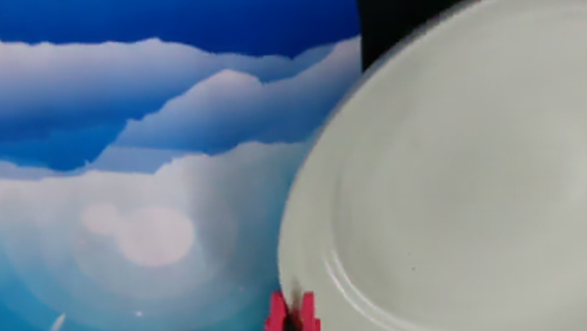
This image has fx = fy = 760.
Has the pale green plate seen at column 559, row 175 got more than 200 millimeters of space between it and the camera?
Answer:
Yes
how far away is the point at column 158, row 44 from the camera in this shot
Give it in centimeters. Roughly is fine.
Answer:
About 24 centimeters
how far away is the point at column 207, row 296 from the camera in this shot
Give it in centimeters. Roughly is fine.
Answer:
About 31 centimeters
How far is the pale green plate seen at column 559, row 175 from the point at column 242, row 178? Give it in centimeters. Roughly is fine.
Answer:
About 11 centimeters
